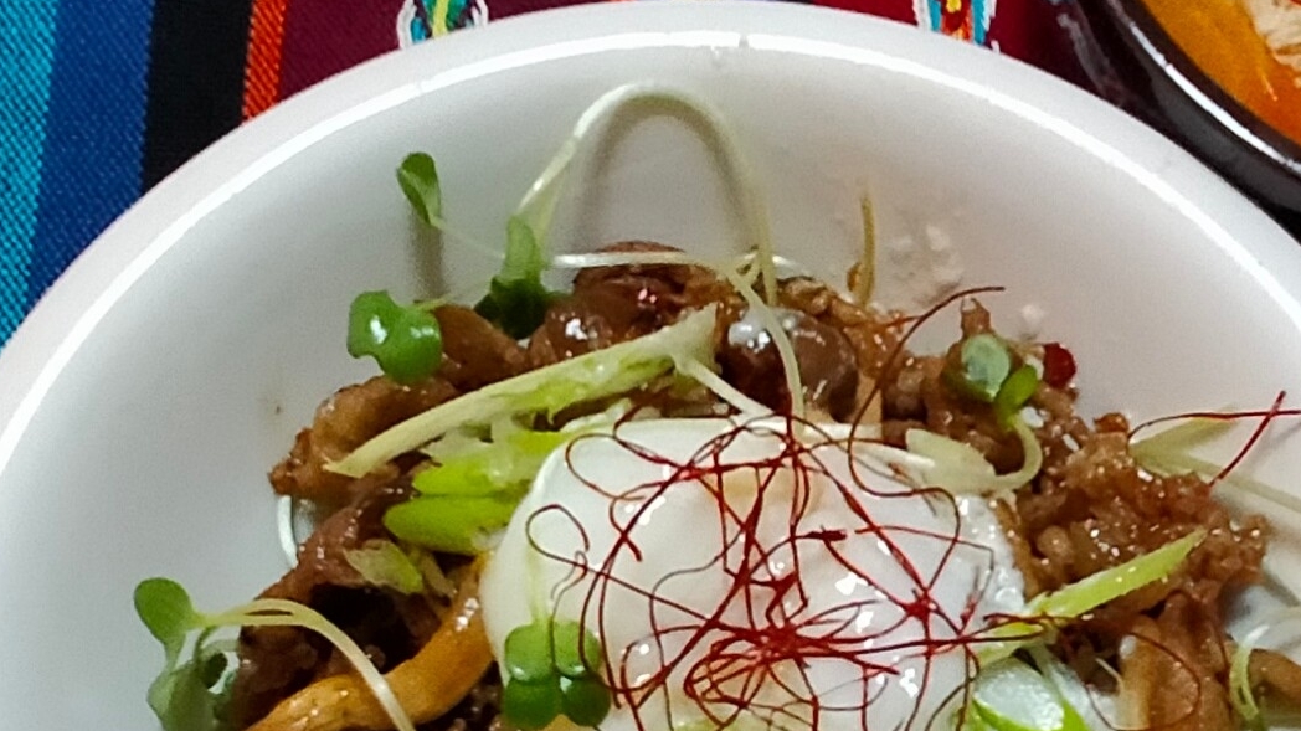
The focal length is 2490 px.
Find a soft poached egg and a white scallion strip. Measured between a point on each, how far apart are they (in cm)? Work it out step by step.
Soft poached egg: at (751, 598), depth ~ 29.2 cm
White scallion strip: at (545, 390), depth ~ 29.9 cm
Difference in the image plane ~ 3.6 cm
Depth difference = 29.9 - 29.2 = 0.7 cm
Distance = sqrt(difference in the image plane**2 + depth difference**2) = sqrt(3.6**2 + 0.7**2) = 3.7 cm
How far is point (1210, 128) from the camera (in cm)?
32.4
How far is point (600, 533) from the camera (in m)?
0.289
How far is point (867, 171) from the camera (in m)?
0.307
